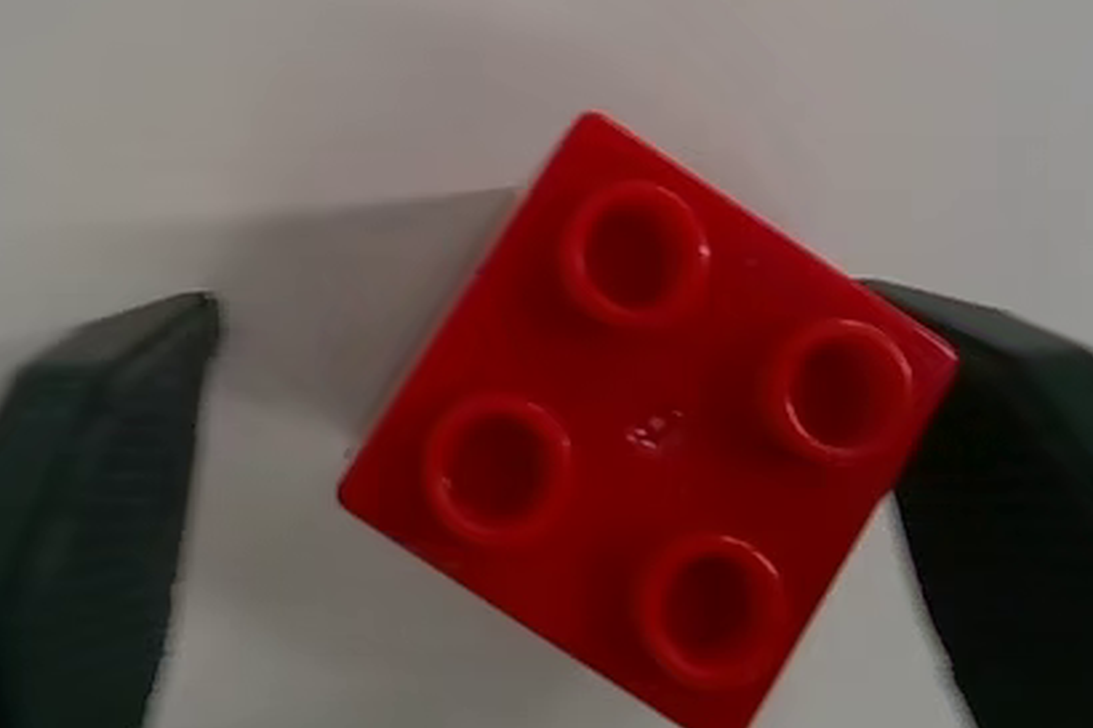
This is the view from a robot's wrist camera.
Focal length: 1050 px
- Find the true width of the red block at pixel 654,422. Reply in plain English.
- A gripper closing on the red block at pixel 654,422 needs an opening of about 3.8 cm.
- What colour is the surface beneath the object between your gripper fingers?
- Pale grey or off-white.
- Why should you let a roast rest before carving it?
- Resting helps the meat keep its juices, so it stays moist when sliced.
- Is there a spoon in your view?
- No, there isn't.
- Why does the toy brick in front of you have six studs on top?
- It actually has four studs on top, not six.
